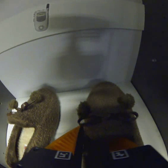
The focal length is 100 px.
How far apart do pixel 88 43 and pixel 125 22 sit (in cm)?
8.3

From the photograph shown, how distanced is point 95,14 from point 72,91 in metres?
0.204

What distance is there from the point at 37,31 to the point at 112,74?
7.51 inches

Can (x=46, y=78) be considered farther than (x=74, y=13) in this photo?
Yes

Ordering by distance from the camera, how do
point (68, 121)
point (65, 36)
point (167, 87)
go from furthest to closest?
point (68, 121) → point (65, 36) → point (167, 87)

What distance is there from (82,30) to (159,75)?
0.158 meters

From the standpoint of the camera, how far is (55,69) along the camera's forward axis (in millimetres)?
197

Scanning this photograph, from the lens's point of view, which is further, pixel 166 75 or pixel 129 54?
pixel 129 54

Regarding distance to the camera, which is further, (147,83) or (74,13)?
(147,83)

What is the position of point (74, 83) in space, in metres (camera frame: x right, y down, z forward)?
(-0.022, -0.002, 0.231)

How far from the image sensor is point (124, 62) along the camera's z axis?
197 mm

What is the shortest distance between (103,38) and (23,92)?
246 mm

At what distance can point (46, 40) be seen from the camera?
146mm

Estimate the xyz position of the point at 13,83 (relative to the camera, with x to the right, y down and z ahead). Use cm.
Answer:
(-18.4, -0.2, 20.6)

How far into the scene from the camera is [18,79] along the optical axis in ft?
0.651

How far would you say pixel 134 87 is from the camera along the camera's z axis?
0.755ft

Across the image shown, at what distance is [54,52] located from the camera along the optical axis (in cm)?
16.8

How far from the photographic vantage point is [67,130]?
0.170m

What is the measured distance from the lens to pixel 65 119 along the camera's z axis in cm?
19.0

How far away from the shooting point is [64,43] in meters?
0.156

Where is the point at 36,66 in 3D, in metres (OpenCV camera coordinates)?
(-0.100, -0.041, 0.183)

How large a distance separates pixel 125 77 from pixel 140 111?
0.105 meters

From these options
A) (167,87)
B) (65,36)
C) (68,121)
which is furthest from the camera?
(68,121)
